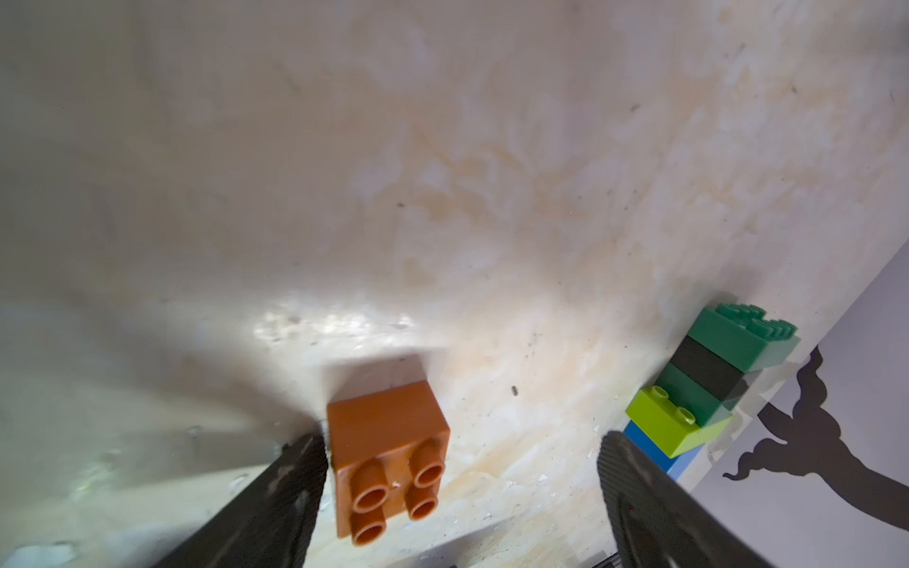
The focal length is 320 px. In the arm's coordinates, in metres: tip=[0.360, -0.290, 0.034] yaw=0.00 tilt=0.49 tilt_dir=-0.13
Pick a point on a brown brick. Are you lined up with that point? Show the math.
Brown brick: pixel (389, 443)
Spot straight below the gripper: (454, 446)
Gap right in the picture: about -0.019 m
Gap up in the picture: about 0.011 m
Picture right, in the arm's axes = (cos(yaw), sin(yaw)) = (cos(0.00), sin(0.00)) = (1.000, 0.000)
Picture up, in the arm's axes = (-sin(yaw), cos(yaw)) = (0.000, 1.000)
Move = gap right * picture right + gap up * picture up = -0.019 * (1.000, 0.000) + 0.011 * (0.000, 1.000) = (-0.019, 0.011) m
Goal = tip + move = (0.360, -0.290) + (-0.019, 0.011) = (0.341, -0.279) m
Distance to move = sqrt((-0.019)^2 + 0.011^2) = 0.022 m
Lined up (within 0.02 m)? 0.022 >= 0.02, so no
